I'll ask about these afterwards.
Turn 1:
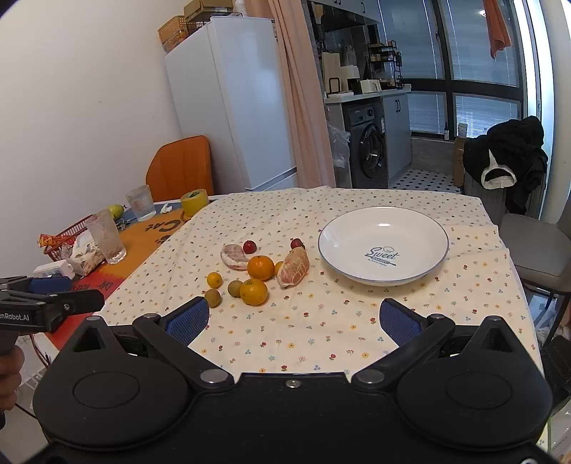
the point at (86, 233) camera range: 0.582 m
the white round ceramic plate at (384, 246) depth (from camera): 0.434 m
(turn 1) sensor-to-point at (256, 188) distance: 1.271 m
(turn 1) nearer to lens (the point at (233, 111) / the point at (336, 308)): the point at (336, 308)
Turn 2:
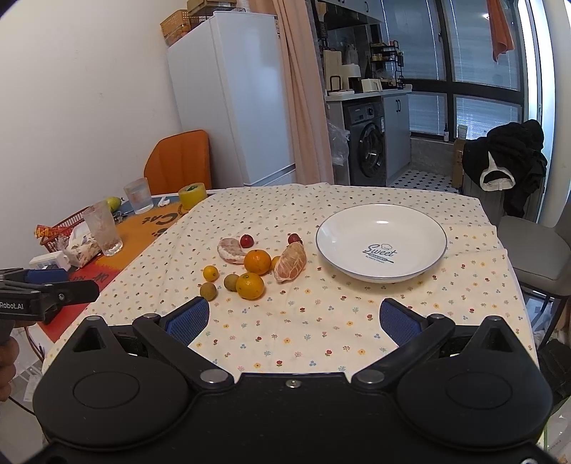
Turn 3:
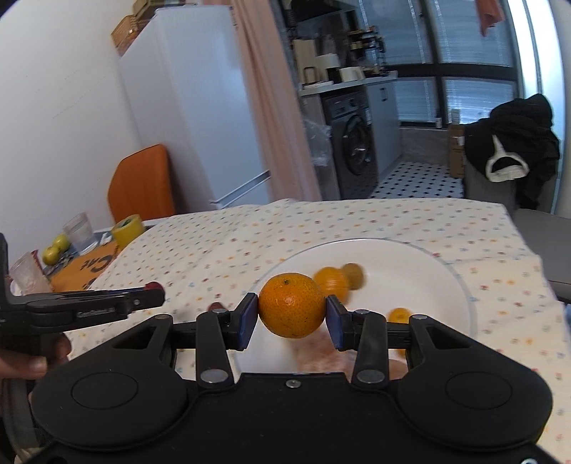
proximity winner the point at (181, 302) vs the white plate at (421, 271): the white plate at (421, 271)
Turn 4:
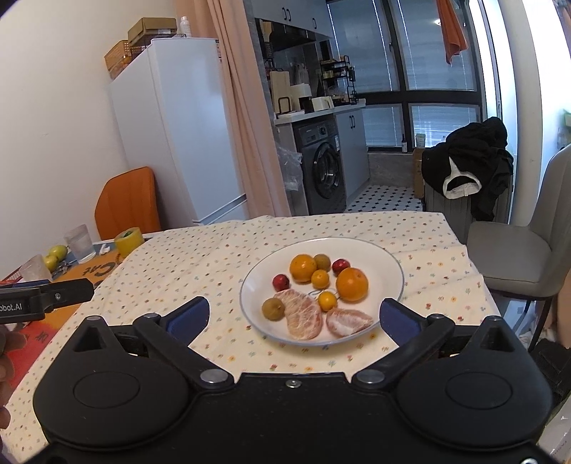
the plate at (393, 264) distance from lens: 0.333 m
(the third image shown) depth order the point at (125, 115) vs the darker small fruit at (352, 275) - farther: the point at (125, 115)
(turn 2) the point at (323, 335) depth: 0.302 m
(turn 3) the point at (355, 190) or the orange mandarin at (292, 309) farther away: the point at (355, 190)
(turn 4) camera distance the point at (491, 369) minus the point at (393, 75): -2.196 m
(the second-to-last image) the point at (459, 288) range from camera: 0.199 m
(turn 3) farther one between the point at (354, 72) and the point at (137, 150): the point at (354, 72)
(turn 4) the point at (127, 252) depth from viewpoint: 0.594 m
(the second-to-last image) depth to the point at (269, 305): 0.127 m
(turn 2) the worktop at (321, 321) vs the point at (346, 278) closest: the worktop at (321, 321)
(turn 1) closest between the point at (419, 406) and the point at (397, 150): the point at (419, 406)
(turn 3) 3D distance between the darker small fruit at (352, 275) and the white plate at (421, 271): 0.071 m
